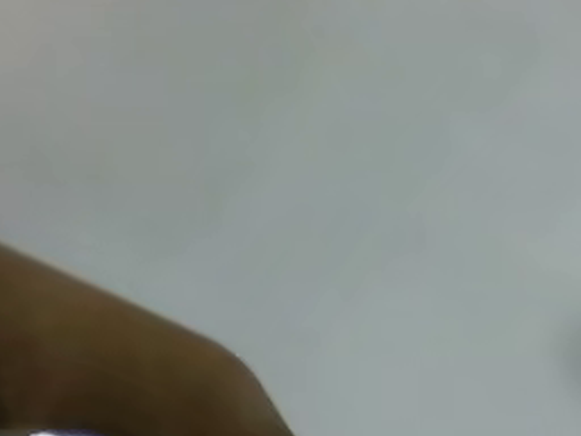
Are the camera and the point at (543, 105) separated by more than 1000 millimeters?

No

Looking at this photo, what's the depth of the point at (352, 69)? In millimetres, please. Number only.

547

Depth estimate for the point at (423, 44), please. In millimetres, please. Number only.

542

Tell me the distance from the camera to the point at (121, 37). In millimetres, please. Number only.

564

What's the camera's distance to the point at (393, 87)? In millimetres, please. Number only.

543

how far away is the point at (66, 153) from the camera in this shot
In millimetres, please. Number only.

566

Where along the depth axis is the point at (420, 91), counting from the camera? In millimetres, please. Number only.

541

